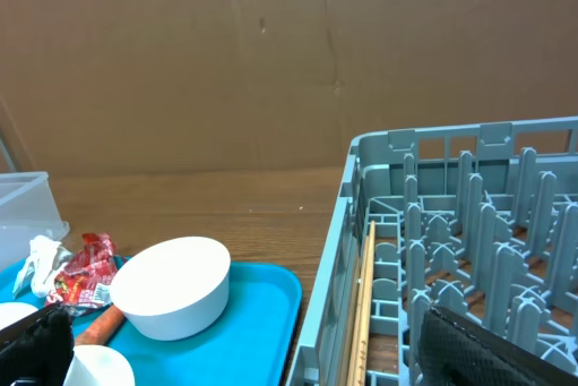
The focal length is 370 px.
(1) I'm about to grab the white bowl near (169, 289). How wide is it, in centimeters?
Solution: 10.6
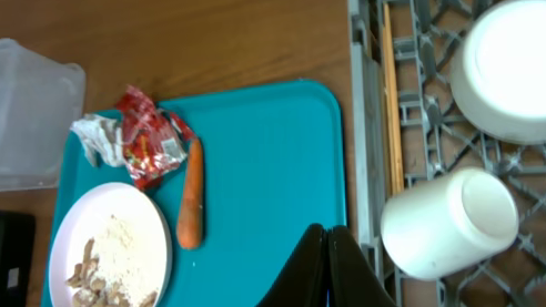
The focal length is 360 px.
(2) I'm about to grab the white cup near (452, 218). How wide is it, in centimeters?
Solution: 6.1
